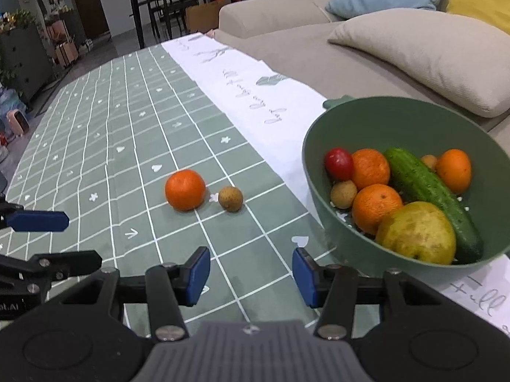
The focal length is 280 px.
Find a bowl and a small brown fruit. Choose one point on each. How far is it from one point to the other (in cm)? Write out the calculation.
Bowl: pixel (423, 128), depth ≈ 24.2 cm
Small brown fruit: pixel (230, 196), depth ≈ 26.3 cm
Difference in the image plane ≈ 20.8 cm
Depth difference = 26.3 − 24.2 = 2.1 cm
Straight-line distance = √(difference in the image plane² + depth difference²) = √(20.8² + 2.1²) = 20.9 cm
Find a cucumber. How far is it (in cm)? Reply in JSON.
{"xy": [413, 179], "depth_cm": 22.1}
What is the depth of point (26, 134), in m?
1.67
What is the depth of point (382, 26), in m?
0.44
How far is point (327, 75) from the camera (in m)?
0.47
